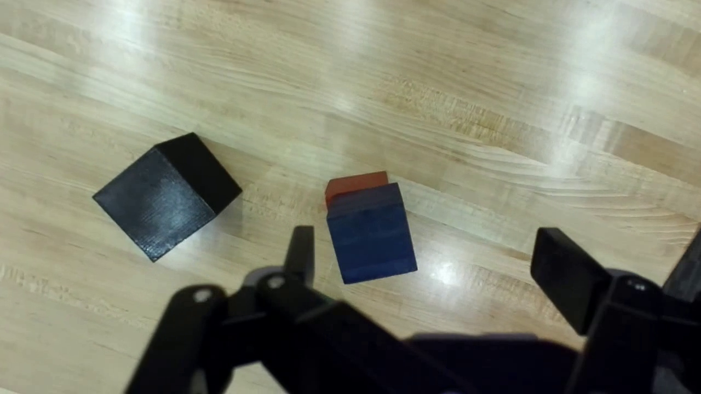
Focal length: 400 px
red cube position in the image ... [358, 182]
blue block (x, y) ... [374, 241]
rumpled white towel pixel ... Not in this picture.
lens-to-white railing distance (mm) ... Not found.
